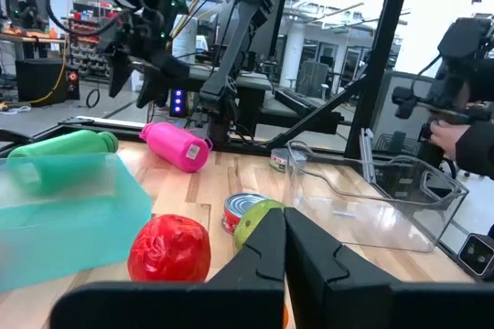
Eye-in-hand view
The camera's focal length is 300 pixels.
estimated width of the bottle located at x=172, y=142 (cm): 6.8
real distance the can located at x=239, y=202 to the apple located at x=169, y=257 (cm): 18.3
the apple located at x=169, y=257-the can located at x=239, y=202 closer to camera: apple
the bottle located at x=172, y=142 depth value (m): 0.585
